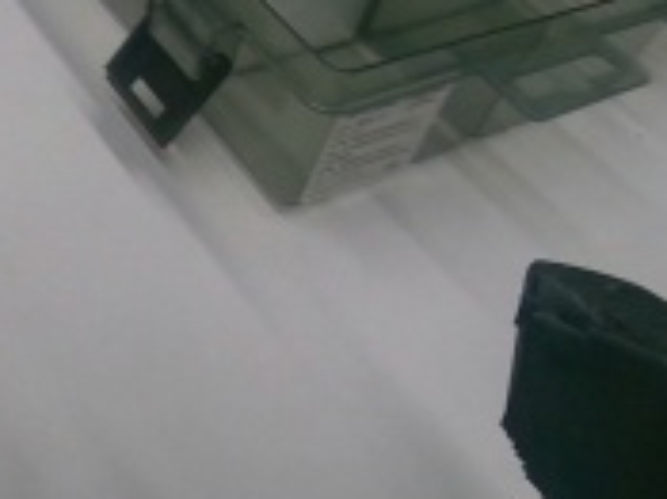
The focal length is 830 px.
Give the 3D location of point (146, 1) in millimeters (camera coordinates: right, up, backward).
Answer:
(-47, 63, -207)

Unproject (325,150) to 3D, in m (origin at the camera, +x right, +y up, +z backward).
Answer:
(-0.002, 0.021, -0.180)

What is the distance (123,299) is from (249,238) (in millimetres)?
35

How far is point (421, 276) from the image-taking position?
19.7cm

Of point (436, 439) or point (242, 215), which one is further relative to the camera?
point (242, 215)

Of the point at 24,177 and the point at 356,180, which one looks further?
the point at 356,180

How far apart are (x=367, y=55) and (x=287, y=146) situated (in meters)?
0.069

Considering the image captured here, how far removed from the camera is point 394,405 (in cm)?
17.2

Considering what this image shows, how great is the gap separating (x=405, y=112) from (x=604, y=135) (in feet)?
0.284

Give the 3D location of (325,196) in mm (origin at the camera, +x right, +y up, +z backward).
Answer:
(-3, 13, -200)

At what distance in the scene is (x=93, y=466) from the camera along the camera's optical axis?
142mm

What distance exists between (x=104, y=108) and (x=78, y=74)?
14 mm

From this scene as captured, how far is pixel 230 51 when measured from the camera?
0.182m

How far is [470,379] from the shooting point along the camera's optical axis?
18.3cm

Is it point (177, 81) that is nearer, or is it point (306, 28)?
point (177, 81)

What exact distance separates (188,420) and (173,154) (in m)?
0.071

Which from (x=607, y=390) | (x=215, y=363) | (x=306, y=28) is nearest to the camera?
(x=607, y=390)

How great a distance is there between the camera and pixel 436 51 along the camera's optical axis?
18.0 centimetres

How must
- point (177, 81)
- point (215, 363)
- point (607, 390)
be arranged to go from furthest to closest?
point (177, 81)
point (215, 363)
point (607, 390)

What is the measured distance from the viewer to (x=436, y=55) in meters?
0.180

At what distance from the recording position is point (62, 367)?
0.152 metres

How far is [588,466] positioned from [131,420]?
0.285 feet

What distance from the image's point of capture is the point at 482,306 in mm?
197
